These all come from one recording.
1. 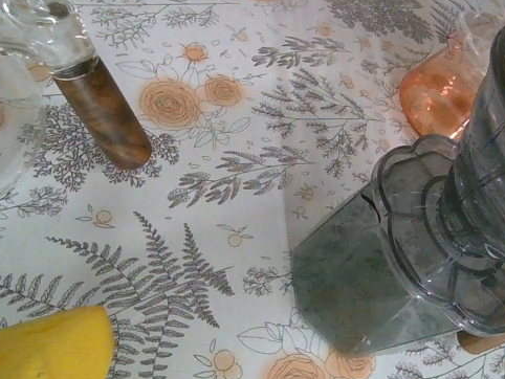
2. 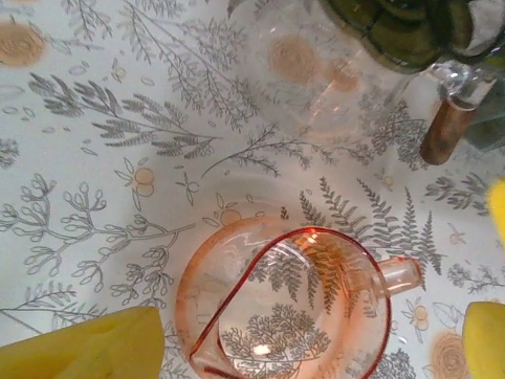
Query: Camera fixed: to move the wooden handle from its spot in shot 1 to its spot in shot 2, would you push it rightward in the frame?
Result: Yes.
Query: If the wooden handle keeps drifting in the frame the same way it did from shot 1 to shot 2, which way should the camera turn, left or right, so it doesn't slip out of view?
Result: Right.
